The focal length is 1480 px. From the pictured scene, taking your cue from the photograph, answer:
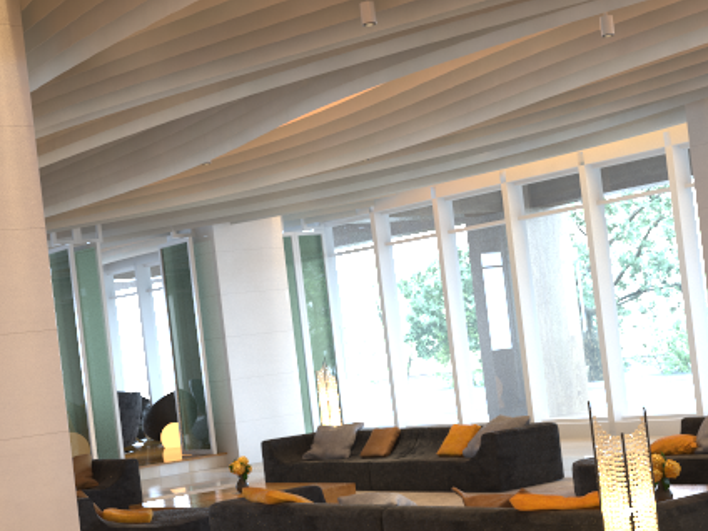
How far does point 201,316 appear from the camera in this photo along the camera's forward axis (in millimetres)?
21823

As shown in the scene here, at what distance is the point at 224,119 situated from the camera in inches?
522

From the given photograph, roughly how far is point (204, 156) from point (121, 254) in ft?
38.2

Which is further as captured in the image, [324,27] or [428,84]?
[428,84]

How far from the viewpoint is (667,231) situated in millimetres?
18654

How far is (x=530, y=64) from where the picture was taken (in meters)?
12.7

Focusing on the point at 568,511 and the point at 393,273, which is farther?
the point at 393,273

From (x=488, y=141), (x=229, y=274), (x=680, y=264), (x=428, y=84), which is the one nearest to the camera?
(x=428, y=84)

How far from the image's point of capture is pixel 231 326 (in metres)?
21.5

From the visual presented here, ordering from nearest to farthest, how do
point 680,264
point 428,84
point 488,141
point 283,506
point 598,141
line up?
point 283,506 → point 428,84 → point 488,141 → point 598,141 → point 680,264

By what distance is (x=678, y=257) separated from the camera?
18262mm

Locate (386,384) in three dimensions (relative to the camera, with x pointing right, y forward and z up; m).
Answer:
(0.49, 22.80, -1.84)

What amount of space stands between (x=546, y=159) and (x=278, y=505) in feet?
36.1

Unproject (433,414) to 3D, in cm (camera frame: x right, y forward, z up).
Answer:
(117, 2203, -222)

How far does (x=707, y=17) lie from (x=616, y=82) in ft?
10.0

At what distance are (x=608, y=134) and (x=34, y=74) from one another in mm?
8732

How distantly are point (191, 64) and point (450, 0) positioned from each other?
79.1 inches

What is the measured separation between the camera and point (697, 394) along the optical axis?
18.2m

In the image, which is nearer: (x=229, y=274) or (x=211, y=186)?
(x=211, y=186)

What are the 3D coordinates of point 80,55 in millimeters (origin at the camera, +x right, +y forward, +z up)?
(-1684, 9100, 1292)

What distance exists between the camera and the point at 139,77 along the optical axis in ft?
34.3

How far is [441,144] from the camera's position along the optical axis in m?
16.3

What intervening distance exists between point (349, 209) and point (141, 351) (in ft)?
23.9
